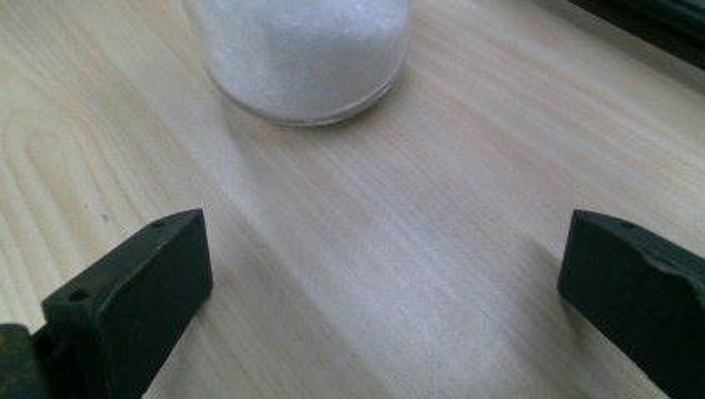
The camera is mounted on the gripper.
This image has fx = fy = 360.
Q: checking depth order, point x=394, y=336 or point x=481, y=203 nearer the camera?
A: Point x=394, y=336.
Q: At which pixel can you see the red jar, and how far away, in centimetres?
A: I can't answer that: there isn't a red jar in the photo.
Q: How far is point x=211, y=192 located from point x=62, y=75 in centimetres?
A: 11.2 cm.
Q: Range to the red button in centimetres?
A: There isn't a red button in this view.
